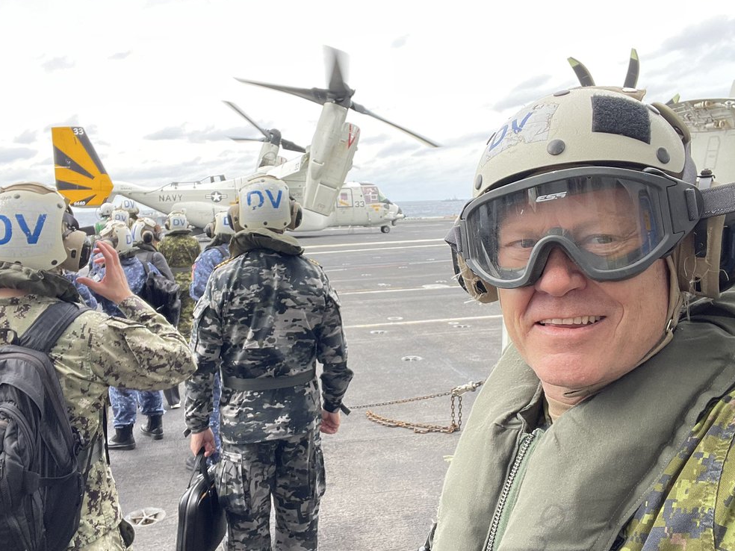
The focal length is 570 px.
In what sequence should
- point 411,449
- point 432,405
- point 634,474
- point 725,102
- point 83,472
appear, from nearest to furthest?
point 634,474 → point 83,472 → point 411,449 → point 432,405 → point 725,102

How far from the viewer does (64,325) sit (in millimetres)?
1994

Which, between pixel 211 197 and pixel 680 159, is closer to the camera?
pixel 680 159

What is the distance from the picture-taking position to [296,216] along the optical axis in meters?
3.31

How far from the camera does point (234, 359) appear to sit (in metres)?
2.84

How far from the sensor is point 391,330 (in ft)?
28.7

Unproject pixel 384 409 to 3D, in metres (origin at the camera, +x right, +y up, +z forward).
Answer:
(0.15, -1.26, 5.44)

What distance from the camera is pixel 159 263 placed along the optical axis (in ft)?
17.9

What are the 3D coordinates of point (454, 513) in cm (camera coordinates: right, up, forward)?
(18, -49, 120)

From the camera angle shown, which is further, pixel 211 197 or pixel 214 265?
pixel 211 197

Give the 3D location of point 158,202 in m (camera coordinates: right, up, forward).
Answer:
(-9.07, 3.16, 24.40)

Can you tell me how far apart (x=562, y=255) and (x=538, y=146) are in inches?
8.3

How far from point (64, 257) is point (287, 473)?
147 centimetres

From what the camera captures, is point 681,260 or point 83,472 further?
point 83,472

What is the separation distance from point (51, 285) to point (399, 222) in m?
44.5

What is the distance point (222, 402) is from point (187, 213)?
22236 mm

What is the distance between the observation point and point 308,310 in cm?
290

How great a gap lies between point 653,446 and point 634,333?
0.20 meters

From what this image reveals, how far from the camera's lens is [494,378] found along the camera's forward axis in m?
1.42

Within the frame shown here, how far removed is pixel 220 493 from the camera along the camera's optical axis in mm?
2674

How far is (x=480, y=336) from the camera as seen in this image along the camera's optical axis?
814cm

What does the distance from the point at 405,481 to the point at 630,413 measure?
3.26m

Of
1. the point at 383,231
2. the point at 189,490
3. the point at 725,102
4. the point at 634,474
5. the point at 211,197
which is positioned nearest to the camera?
the point at 634,474
